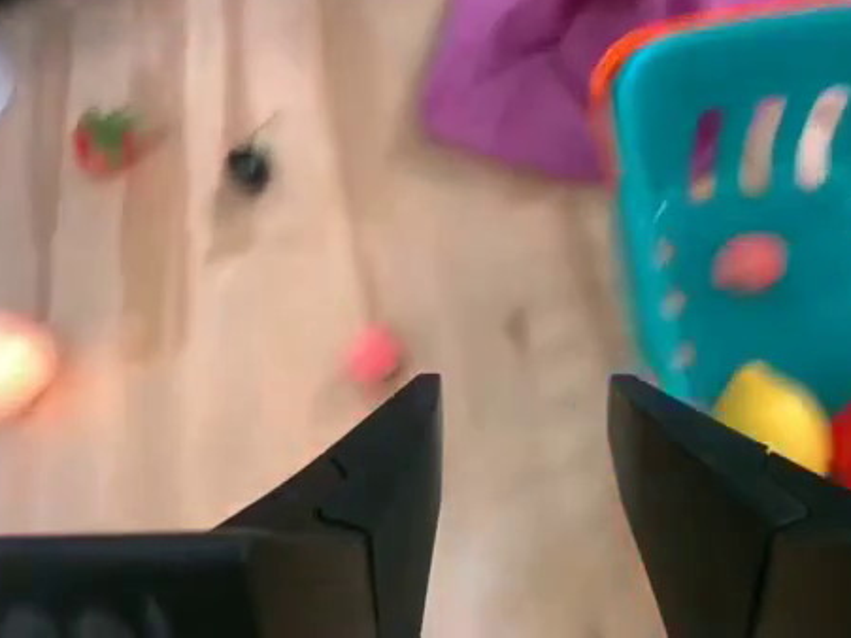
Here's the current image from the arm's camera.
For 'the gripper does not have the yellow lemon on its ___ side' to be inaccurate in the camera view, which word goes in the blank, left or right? Right.
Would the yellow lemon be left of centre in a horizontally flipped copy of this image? Yes.
